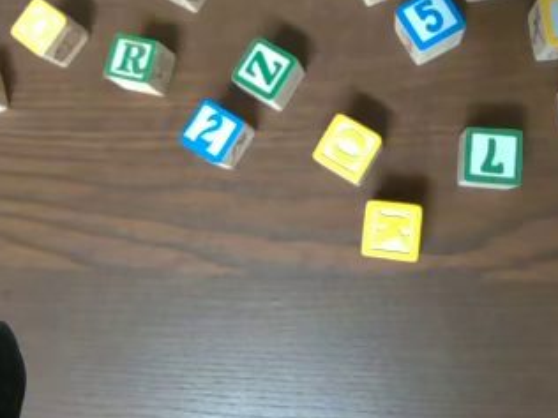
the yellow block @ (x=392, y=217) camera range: 31.1 centimeters.
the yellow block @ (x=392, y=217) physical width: 2.9 centimeters.
